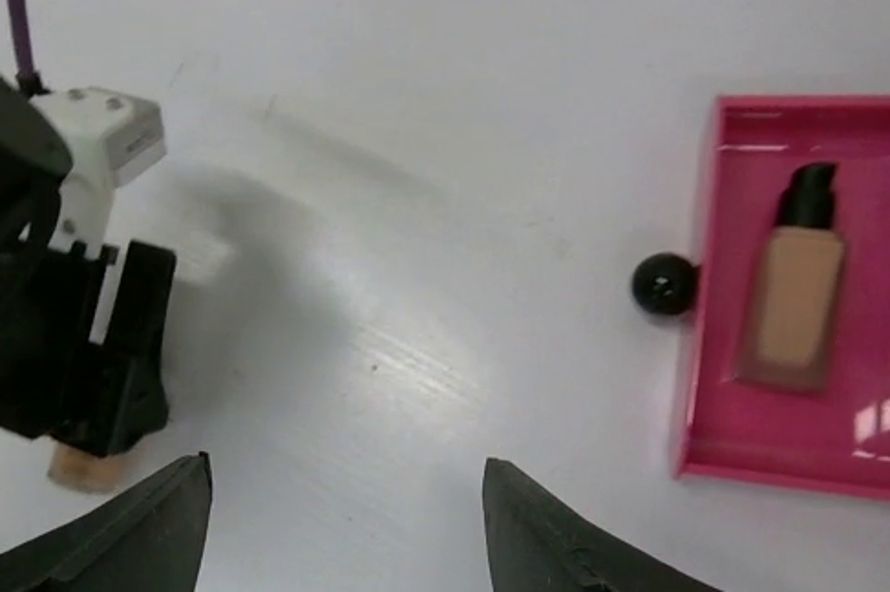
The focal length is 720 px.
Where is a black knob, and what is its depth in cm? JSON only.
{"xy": [666, 284], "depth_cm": 32.3}
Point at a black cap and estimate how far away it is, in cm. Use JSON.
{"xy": [806, 201], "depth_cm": 30.9}
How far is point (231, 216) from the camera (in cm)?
40.6
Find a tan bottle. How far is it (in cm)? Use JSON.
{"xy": [786, 344], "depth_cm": 30.6}
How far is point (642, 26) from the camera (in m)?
0.364
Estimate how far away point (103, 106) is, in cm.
28.9
